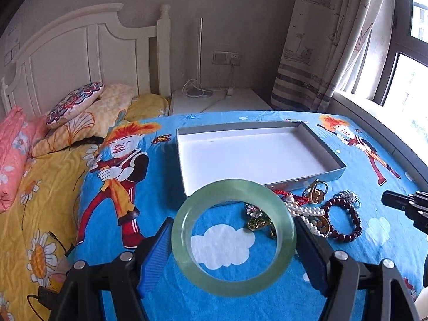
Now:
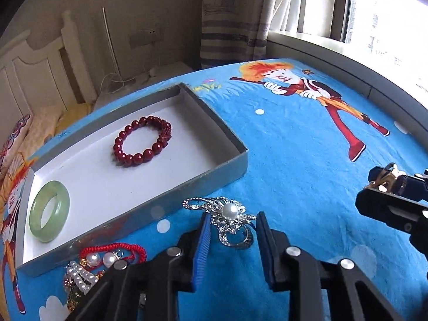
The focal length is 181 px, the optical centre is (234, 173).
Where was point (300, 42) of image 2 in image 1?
[354, 105]
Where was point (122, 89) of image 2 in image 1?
[201, 97]
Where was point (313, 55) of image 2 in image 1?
[362, 118]
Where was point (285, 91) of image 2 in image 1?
[348, 142]
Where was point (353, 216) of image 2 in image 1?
[380, 205]
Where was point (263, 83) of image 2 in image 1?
[336, 134]
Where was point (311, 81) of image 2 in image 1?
[360, 138]
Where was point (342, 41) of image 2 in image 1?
[382, 105]
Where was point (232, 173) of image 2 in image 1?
[338, 175]
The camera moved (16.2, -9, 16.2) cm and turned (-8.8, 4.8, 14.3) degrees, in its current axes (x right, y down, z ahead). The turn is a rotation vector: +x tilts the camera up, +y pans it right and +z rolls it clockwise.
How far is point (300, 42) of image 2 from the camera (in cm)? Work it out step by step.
Match in image 1: (354, 105)
Lens distortion: too large to triangulate
Estimated depth ≈ 39.8 cm
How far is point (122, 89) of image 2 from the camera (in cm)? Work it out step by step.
Match in image 1: (201, 97)
Lens distortion: too large to triangulate
Estimated depth ≈ 67.5 cm
